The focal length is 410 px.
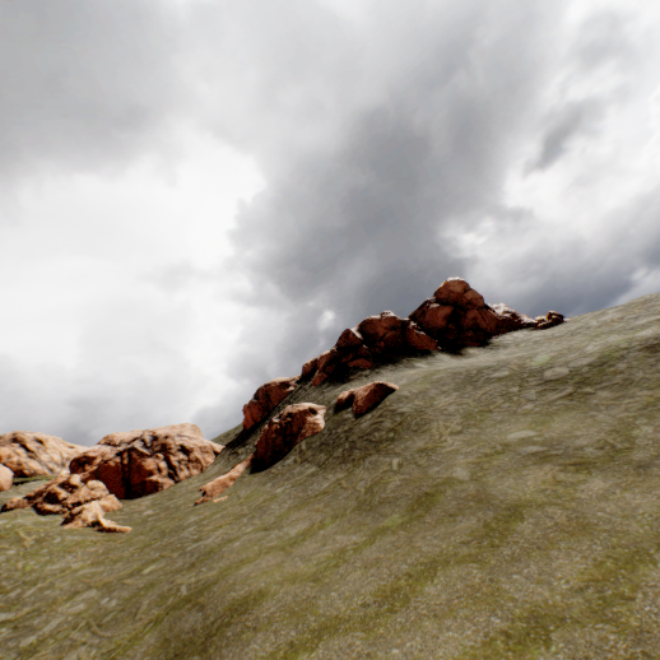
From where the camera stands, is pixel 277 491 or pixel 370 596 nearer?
pixel 370 596

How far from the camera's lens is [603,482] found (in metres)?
10.6

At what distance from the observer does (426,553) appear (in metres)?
10.1

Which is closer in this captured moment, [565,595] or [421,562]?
[565,595]

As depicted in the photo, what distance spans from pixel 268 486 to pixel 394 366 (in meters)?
13.8

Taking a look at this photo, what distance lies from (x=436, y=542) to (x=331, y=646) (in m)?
3.99

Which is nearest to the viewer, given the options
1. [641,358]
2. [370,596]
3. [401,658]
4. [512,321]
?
[401,658]

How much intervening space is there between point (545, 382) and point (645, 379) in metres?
4.22

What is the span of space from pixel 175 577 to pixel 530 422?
15.0 m

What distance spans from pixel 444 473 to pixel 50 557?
20.9m

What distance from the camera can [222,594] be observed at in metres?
11.8

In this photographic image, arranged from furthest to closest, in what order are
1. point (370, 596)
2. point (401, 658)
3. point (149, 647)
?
point (149, 647)
point (370, 596)
point (401, 658)

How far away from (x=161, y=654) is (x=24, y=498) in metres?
26.5

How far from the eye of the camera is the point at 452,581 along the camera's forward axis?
8.60 meters

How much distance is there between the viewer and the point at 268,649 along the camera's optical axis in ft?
27.6

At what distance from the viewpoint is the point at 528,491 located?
1142 cm

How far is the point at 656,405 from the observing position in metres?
13.5

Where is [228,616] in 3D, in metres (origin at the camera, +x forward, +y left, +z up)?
(10.35, 2.56, -7.40)

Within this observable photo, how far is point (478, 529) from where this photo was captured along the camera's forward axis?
10430 mm

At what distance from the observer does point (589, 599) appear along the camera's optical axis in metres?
6.79

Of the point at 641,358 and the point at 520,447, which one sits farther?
the point at 641,358

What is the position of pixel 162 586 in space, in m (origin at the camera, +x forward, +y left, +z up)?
(14.77, 5.97, -9.33)

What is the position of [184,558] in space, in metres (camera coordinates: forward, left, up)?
(16.73, 5.89, -9.44)
